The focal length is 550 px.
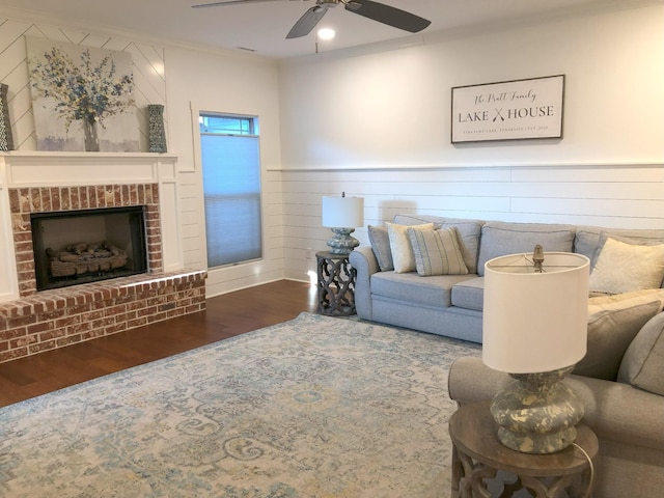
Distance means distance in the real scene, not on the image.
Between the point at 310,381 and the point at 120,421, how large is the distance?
1133 mm

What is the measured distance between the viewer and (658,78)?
415 cm

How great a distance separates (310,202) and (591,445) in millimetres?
5089

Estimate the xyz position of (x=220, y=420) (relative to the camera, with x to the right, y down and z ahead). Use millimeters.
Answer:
(-603, 929, 2971)

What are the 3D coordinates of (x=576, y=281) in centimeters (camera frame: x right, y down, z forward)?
(66, 9, 148)

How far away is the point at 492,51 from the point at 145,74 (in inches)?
126

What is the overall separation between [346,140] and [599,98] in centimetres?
258

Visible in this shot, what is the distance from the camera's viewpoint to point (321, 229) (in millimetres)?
6402

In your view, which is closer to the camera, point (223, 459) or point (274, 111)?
point (223, 459)

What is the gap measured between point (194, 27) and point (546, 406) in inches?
174

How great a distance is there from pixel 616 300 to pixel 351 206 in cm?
321

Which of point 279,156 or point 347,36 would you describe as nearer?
point 347,36

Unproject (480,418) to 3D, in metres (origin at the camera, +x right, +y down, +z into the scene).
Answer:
(0.48, 0.55, 1.77)

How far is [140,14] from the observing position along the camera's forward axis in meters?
4.38

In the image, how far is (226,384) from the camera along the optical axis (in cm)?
346

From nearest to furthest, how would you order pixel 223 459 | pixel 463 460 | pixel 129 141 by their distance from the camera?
pixel 463 460 < pixel 223 459 < pixel 129 141

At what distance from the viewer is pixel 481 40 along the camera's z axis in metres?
4.94

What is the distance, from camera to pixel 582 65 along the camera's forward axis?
4.46 meters

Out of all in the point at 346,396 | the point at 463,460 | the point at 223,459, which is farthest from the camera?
the point at 346,396

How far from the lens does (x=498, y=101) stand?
16.0 feet

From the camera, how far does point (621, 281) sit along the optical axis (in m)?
3.67

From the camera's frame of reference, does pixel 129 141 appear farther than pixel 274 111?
No

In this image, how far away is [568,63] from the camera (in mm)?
4531
